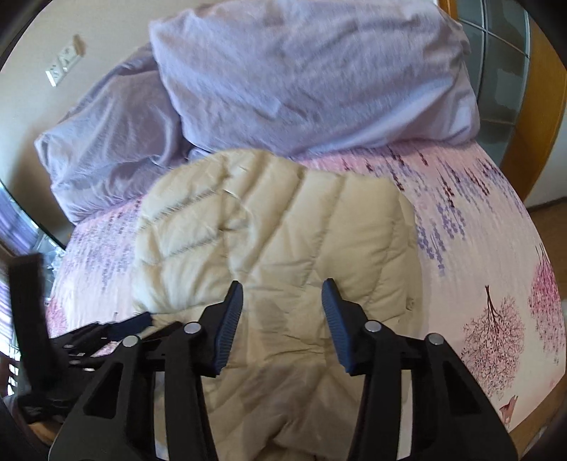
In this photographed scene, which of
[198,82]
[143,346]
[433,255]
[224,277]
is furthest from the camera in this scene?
[198,82]

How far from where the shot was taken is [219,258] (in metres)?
0.158

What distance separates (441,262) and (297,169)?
218 mm

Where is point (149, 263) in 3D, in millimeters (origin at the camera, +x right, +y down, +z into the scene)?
(-132, 32, 184)

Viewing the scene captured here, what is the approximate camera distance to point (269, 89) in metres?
0.281

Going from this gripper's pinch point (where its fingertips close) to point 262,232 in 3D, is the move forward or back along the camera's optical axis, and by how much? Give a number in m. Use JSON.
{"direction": "forward", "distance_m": 0.025}

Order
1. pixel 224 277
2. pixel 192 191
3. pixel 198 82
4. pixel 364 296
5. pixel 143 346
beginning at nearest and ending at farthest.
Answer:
pixel 143 346 < pixel 364 296 < pixel 224 277 < pixel 192 191 < pixel 198 82

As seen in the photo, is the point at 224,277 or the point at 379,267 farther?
the point at 224,277

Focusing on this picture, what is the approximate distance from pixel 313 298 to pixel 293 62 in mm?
311

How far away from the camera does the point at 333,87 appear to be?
27.3cm

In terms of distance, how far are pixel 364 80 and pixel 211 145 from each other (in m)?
0.284

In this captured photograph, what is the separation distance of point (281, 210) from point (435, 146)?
1.317 feet

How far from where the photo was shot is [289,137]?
0.346 metres

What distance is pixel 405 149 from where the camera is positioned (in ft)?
1.166

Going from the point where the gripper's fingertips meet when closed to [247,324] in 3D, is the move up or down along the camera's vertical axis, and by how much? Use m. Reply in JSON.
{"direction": "down", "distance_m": 0.028}

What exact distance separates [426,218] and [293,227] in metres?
0.230

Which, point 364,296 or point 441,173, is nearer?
point 364,296

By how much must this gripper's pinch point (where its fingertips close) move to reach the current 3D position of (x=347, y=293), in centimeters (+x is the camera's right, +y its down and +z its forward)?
(4.0, 0.3, 0.0)

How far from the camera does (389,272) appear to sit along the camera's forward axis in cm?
13.2

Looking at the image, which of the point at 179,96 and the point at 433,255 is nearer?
the point at 433,255

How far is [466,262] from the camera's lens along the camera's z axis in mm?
213

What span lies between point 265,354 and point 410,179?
333 millimetres

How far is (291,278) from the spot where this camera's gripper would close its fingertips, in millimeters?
15

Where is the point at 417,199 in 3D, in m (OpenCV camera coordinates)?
(0.206, -0.049, 0.287)

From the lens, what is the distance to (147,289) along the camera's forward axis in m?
0.175

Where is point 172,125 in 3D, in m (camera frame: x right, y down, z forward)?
(-0.222, -0.212, 0.361)

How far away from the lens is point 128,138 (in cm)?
34.3
